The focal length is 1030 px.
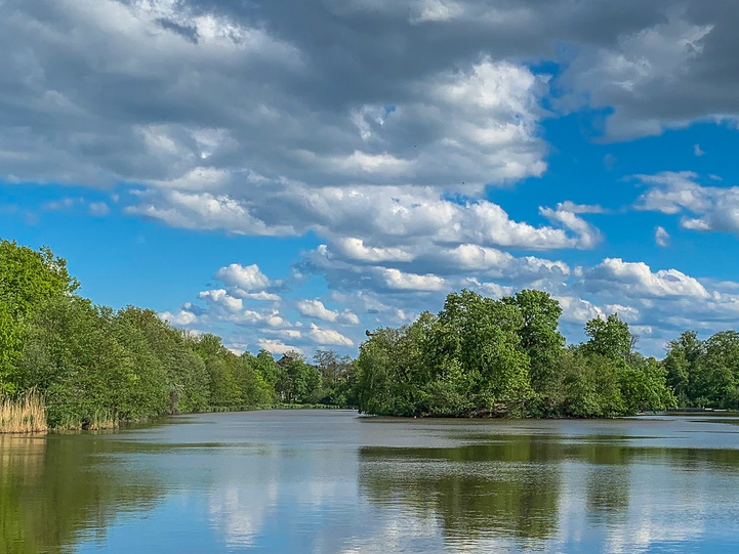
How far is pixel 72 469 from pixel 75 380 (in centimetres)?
3844

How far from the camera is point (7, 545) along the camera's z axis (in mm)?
15146

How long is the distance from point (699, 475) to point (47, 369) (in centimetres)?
4679

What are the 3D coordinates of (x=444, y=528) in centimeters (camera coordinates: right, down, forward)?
(121, 403, 1624)

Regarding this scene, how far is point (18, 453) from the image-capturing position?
3924cm

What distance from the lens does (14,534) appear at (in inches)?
643

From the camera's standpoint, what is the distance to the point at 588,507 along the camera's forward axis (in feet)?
63.1

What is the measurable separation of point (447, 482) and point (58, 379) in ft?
151

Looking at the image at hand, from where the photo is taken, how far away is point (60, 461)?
113 feet

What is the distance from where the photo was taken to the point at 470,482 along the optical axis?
24.8 m

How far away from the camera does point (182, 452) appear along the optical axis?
131ft

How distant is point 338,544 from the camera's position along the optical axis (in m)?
14.9

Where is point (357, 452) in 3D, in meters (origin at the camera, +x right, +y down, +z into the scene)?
(-0.38, 6.67, 39.20)

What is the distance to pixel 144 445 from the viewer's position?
45.9 meters

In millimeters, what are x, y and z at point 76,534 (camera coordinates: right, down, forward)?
(-4430, 3975, 16381)
